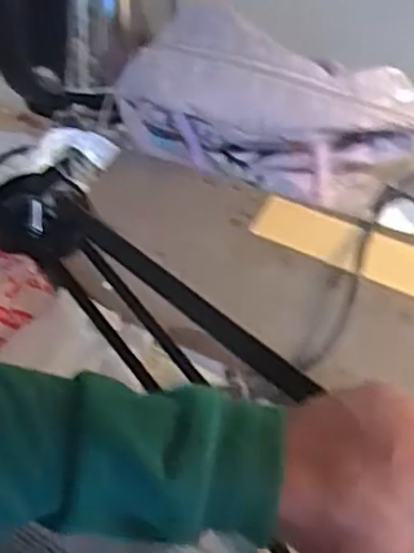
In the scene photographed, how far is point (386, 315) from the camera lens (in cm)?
53.7

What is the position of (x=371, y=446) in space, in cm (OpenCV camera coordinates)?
(6.6, 6.8, 30.1)

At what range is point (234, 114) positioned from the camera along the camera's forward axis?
0.552 metres

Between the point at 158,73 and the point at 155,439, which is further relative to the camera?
the point at 158,73

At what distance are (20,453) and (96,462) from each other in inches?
1.31

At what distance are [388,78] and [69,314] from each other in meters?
0.294

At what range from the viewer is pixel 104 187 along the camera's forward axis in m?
0.627

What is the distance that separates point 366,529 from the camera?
0.986 feet

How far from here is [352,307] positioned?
540mm

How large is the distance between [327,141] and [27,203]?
236mm

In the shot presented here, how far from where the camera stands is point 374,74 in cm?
56.8

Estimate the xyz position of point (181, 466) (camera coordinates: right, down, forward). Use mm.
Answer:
(-10, 76, 294)

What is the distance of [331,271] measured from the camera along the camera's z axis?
56.2 cm

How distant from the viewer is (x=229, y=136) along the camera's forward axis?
0.577 m

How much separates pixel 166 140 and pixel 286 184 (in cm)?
11.7

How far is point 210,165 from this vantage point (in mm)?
642

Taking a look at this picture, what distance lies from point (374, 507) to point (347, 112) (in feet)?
1.079

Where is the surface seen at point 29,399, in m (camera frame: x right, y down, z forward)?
(-0.077, 0.053, 0.314)
